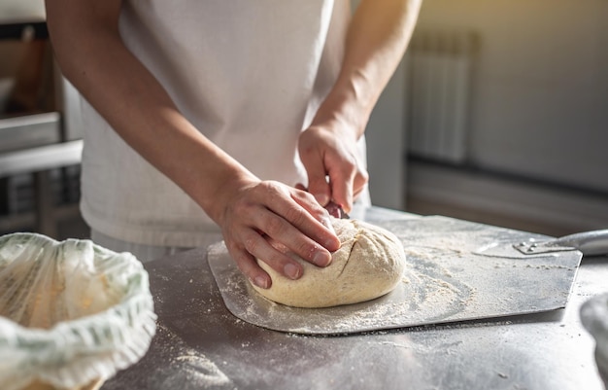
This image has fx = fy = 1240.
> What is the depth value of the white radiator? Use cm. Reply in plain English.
Maybe 476 centimetres.
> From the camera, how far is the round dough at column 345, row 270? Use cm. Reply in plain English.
It's 200 centimetres away.
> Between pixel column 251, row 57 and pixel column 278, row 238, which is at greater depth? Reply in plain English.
I think pixel column 251, row 57.
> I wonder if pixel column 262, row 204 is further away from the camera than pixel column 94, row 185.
Nope.
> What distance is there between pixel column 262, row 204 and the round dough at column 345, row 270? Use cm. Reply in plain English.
About 17 centimetres apart.
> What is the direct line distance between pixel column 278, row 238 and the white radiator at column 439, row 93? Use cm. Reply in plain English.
Around 287 centimetres.
